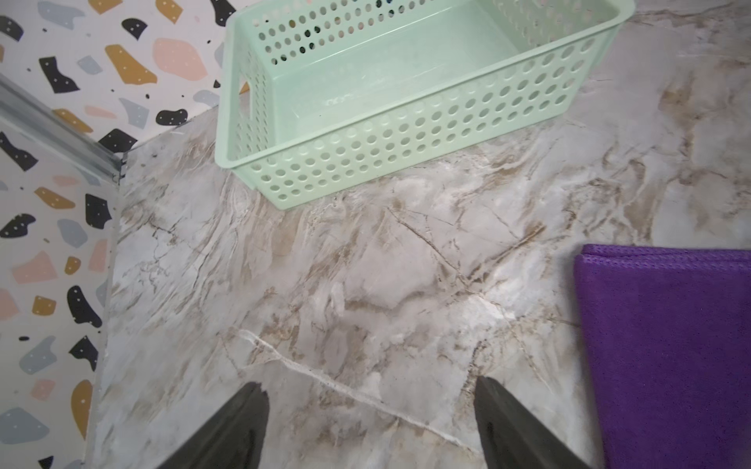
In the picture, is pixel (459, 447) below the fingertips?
Yes.
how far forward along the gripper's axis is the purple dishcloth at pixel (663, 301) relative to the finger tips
78 millimetres.
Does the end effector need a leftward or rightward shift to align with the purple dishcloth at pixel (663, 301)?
Right.
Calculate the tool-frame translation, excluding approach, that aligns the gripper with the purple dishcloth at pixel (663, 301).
Right by 197 millimetres and down by 26 millimetres.
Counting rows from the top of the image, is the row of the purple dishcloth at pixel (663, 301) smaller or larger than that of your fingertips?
Smaller.
